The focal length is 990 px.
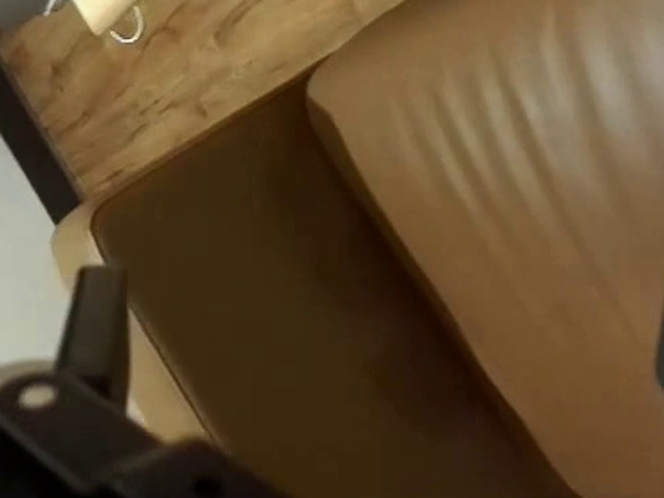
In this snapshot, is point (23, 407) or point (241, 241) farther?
point (241, 241)

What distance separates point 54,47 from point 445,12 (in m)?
1.542

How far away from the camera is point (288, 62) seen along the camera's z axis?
62.43 inches

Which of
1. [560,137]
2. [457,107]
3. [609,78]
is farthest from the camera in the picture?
[457,107]

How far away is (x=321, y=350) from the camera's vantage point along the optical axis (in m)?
0.839

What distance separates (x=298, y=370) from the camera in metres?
0.825

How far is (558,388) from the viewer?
0.822 metres

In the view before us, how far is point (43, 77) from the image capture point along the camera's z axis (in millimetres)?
2189

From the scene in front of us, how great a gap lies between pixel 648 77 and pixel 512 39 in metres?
0.100

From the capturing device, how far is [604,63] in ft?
2.077

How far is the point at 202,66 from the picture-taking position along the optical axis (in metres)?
1.746

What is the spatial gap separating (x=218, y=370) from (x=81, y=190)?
1.631 meters

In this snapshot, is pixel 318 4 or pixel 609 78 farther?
pixel 318 4

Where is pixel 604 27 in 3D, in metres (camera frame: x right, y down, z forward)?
(0.165, -0.137, 0.626)

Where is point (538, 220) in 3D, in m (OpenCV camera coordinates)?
(0.144, -0.021, 0.724)

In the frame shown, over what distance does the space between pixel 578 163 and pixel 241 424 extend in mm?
329

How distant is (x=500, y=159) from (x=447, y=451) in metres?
0.286

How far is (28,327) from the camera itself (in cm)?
215.4

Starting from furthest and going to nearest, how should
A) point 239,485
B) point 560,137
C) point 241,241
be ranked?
point 241,241 → point 560,137 → point 239,485

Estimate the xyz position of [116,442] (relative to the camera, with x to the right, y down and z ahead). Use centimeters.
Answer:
(-2.3, 2.1, 10.5)

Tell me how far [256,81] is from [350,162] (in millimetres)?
844

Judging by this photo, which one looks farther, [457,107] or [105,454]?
[457,107]

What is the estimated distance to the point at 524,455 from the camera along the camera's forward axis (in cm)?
90.9
